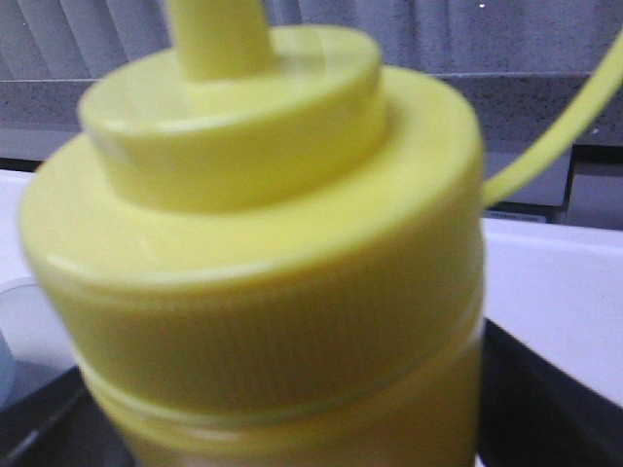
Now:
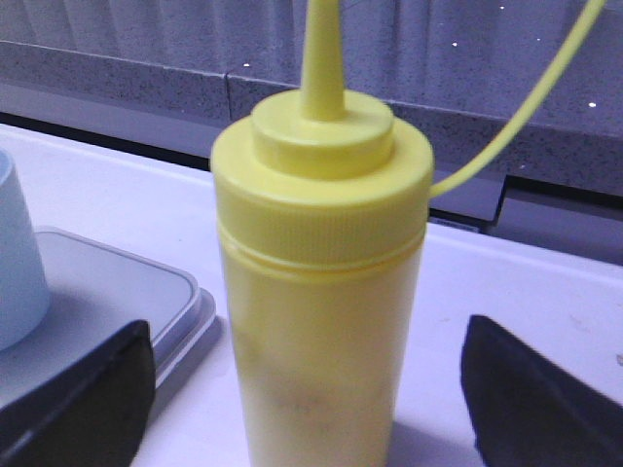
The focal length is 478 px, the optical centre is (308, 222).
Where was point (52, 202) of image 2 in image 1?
hidden
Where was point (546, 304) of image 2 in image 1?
out of view
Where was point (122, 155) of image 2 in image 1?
hidden
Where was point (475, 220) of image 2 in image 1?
[539, 207]
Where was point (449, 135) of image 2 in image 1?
[492, 106]
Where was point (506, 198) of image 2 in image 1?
[576, 176]
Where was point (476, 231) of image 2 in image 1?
[543, 220]
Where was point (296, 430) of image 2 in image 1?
out of view
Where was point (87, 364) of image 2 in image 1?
on the gripper
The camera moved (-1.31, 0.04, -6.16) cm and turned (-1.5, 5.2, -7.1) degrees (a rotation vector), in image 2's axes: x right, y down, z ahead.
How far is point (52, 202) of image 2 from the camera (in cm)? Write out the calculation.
In image 1: hidden, so can't triangulate
Estimated depth ~ 41.3 cm
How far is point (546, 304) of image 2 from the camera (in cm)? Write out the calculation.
In image 1: out of view, so can't triangulate
Estimated depth ~ 31.4 cm
